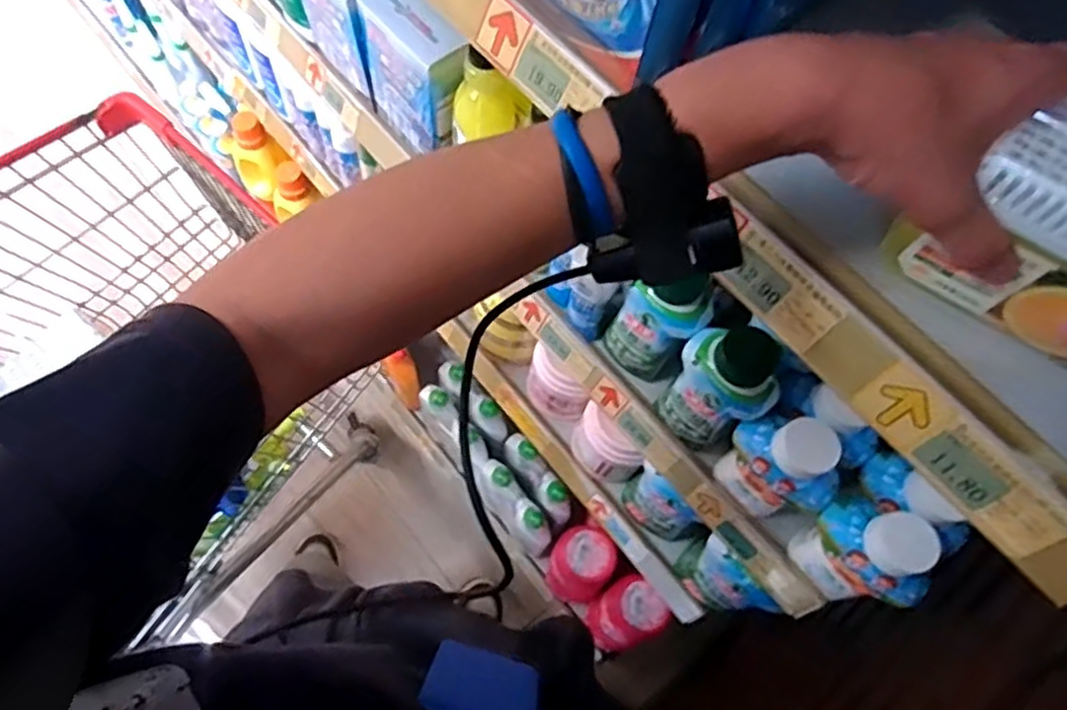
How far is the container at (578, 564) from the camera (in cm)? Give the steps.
Edges: (552, 592), (609, 536)
True size ≈ 13.4 cm
Apparent size = √((609 - 552)² + (592 - 536)²) = 80 px
Focal length ≈ 710 px
Depth = focal length · true size / apparent size = 710 · 13.4 / 80 = 118.9 cm
